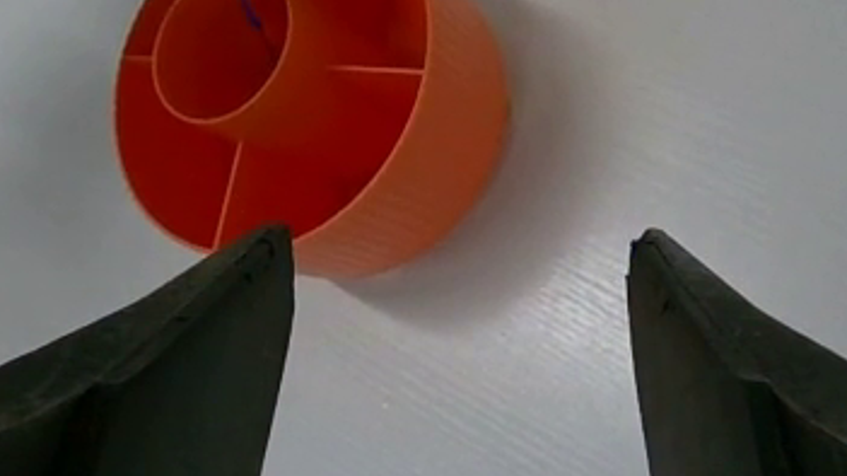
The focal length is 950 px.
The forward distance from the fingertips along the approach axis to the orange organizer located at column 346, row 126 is 15 cm.
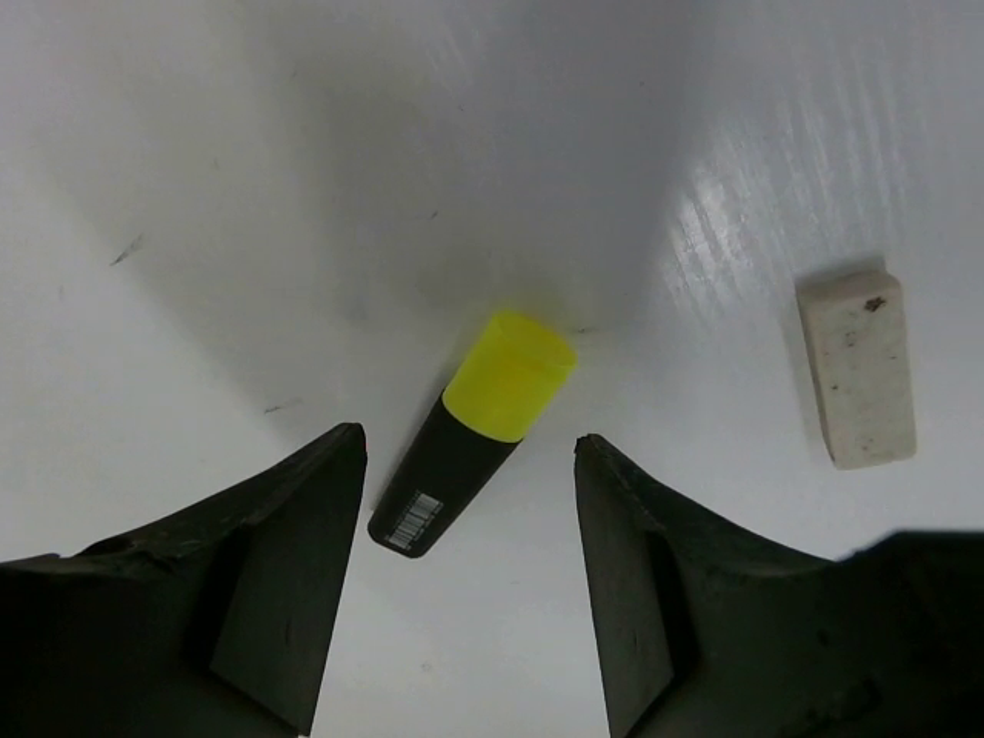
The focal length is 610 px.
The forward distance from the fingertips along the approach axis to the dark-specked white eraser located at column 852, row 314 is 2 cm.
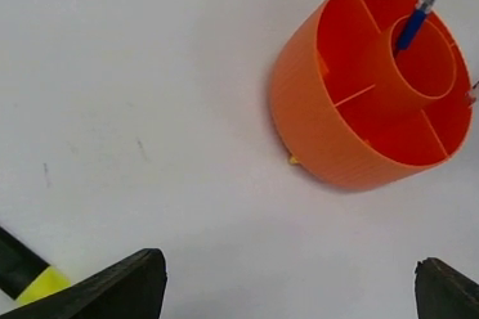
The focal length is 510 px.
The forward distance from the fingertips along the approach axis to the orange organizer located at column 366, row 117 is 21 cm.
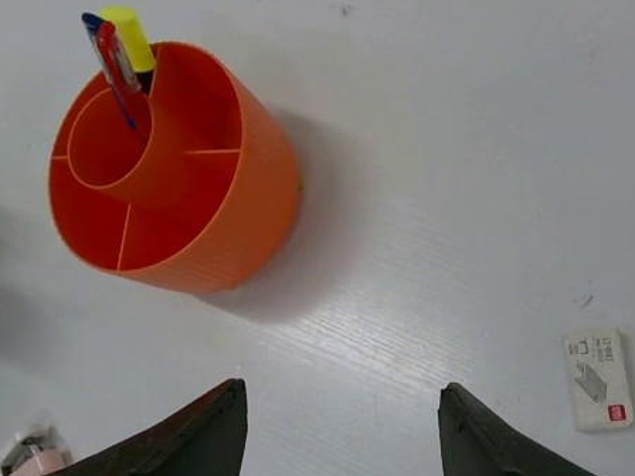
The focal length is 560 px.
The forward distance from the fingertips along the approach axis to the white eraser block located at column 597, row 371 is 10 cm.
